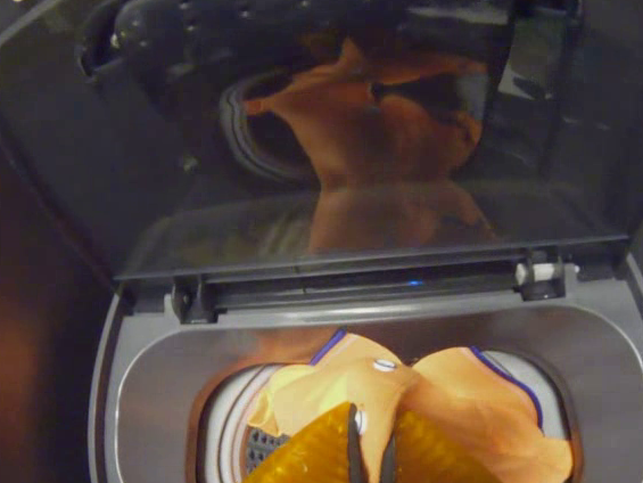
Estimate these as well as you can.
**Question:** Depth of the washing machine at (149, 439) from the viewer?
(A) 82 millimeters
(B) 174 millimeters
**Answer:** B

**Question:** Camera distance of the spot at pixel (547, 308)?
(A) 167 millimeters
(B) 82 millimeters
**Answer:** A

**Question:** how far is it the spot at pixel (547, 308) to the washing machine at (149, 439)
(A) 250 millimeters
(B) 533 millimeters
**Answer:** A

**Question:** Need depth of the spot at pixel (551, 423) from the camera.
(A) 47 millimeters
(B) 150 millimeters
(C) 84 millimeters
**Answer:** B

**Question:** Roughly how far is the spot at pixel (113, 441) from the spot at pixel (389, 321) in the actual scene?
(A) 343 millimeters
(B) 204 millimeters
**Answer:** B

**Question:** camera distance: the spot at pixel (113, 441) less than the spot at pixel (115, 350)?
(A) No
(B) Yes
**Answer:** B

**Question:** i need the depth for the spot at pixel (223, 297)
(A) 229 millimeters
(B) 453 millimeters
**Answer:** A

**Question:** What depth would a depth sensor at the camera report for the spot at pixel (389, 321)?
(A) 187 millimeters
(B) 60 millimeters
(C) 106 millimeters
(D) 34 millimeters
**Answer:** A

